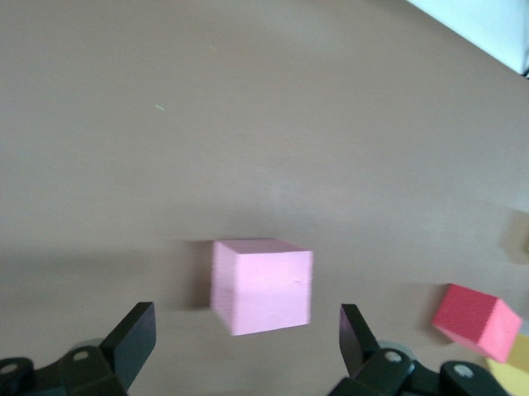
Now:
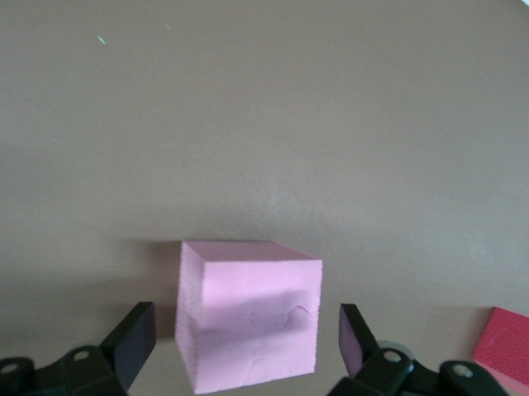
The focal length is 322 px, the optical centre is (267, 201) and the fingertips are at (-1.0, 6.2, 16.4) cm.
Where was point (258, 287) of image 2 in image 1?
[270, 270]
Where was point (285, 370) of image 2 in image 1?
[289, 321]
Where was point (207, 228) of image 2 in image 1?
[231, 230]
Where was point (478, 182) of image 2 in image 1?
[435, 187]
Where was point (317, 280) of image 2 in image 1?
[310, 264]
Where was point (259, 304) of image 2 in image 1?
[270, 280]
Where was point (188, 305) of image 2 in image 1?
[223, 283]
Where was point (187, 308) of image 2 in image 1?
[222, 285]
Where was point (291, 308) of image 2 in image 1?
[291, 282]
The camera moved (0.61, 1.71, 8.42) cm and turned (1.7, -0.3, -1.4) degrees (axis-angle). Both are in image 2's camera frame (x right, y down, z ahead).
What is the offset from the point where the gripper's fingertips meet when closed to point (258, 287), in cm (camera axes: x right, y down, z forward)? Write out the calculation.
In image 1: (270, 270)
Lens distortion: small
Without the rotation = (270, 270) rotated by (-1.7, 0.3, 1.4) degrees = (270, 280)
Disparity in x = 270 − 258 = 12 px
Pixels from centre = 270 − 267 = 3 px
Depth = (focal length × move right − pixels from centre × move ahead) / disparity = (322 × 0.61 − 3 × 8.42) / 12 = (196.42 − 25.26) / 12 = 171.16 / 12 = 14.3 cm
Right of the camera = (x − centre x) × depth / focal length = (258 − 267) × 14.3 / 322 = -0.4 cm
Down from the camera = (y − centre y) × depth / focal length = (287 − 201) × 14.3 / 322 = 3.8 cm
From the fingertips = (right, down, depth) − fingertips = (-0.4, 3.8, 14.3) − (-1.0, 6.2, 16.4) = (0.6, -2.4, -2.1) cm
Between the fingers? no
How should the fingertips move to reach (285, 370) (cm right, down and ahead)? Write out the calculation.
In image 1: (289, 321)
Lens distortion: small
Without the rotation = (289, 321) rotated by (-1.7, 0.3, 1.4) degrees = (288, 333)
Disparity in y = 333 − 370 = -37 px
Pixels from centre = 333 − 201 = 132 px
Depth = (focal length × move down − pixels from centre × move ahead) / disparity = (322 × 1.71 − 132 × 8.42) / (-37) = (550.62 − 1111.44) / (-37) = -560.82 / (-37) = 15.2 cm
Right of the camera = (x − centre x) × depth / focal length = (285 − 267) × 15.2 / 322 = 0.8 cm
Down from the camera = (y − centre y) × depth / focal length = (370 − 201) × 15.2 / 322 = 8.0 cm
From the fingertips = (right, down, depth) − fingertips = (0.8, 8.0, 15.2) − (-1.0, 6.2, 16.4) = (1.8, 1.8, -1.2) cm
Between the fingers? maybe
